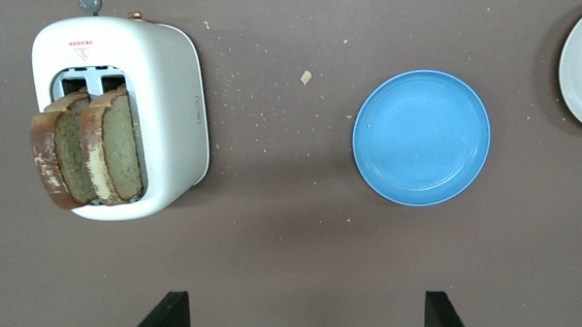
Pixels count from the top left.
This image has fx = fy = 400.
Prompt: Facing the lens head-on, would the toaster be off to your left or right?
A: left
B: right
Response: B

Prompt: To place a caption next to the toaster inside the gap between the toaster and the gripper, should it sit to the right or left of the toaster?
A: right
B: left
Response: A

